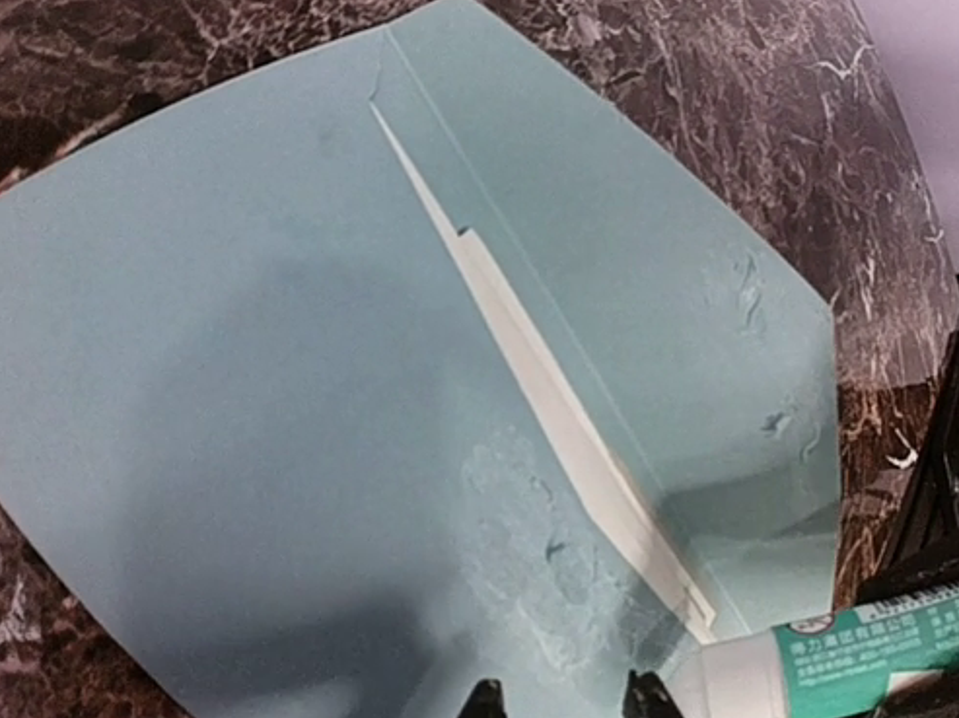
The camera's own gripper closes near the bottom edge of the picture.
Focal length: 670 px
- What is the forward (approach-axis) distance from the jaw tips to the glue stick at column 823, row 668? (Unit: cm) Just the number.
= 1.6
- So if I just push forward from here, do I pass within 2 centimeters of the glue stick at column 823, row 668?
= no
